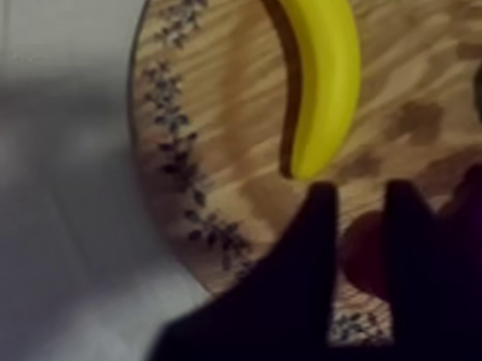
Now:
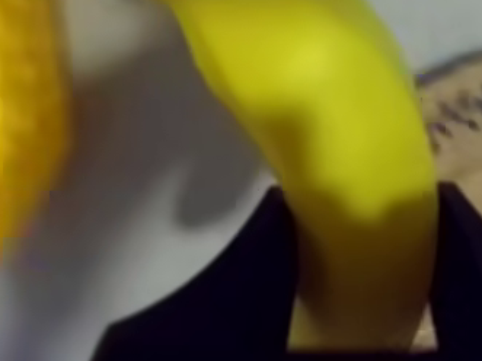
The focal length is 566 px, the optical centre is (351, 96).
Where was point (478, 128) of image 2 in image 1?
out of view
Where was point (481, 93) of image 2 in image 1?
out of view
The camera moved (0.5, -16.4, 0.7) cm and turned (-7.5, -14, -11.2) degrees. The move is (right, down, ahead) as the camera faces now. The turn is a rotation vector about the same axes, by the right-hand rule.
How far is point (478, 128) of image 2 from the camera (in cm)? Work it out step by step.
Match in image 1: out of view, so can't triangulate
Estimated depth ≈ 29.5 cm
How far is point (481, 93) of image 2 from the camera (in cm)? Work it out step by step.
Match in image 1: out of view, so can't triangulate
Estimated depth ≈ 29.0 cm
